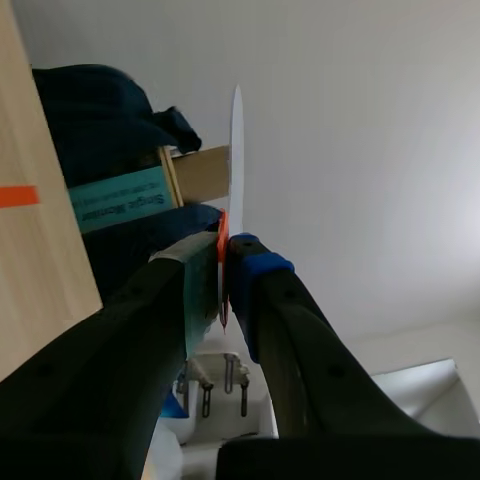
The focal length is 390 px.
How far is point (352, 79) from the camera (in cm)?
94.7
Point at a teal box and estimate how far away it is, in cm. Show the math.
Position in the image: (128, 197)
Edges: (115, 177), (127, 221)
Size in pixels = sqrt((127 - 115)^2 + (221 - 177)^2) = 46 px
Physical size: about 6.5 cm
Depth = focal length * physical size / size in pixels = 390 * 6.5 / 46 = 55.1 cm
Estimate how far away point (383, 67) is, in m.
0.93
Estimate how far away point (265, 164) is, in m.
1.13
